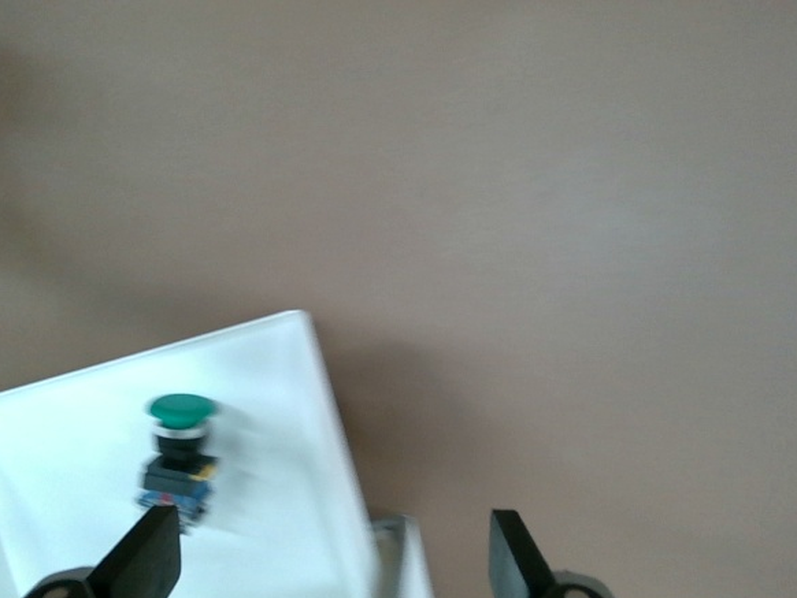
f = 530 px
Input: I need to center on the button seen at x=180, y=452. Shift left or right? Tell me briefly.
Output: Left, as far as I can tell.
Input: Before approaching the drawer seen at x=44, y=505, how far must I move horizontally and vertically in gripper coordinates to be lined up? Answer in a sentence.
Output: Go 0.236 m to the left and 0.099 m down.
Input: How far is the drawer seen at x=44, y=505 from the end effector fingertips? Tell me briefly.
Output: 0.341 m, roughly.
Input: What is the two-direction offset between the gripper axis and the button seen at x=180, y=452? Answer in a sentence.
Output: The in-plane displacement from the gripper axis to the button seen at x=180, y=452 amounts to 0.112 m to the left and 0.038 m down.
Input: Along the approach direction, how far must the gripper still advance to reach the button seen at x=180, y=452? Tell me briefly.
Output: 0.172 m along the approach axis.
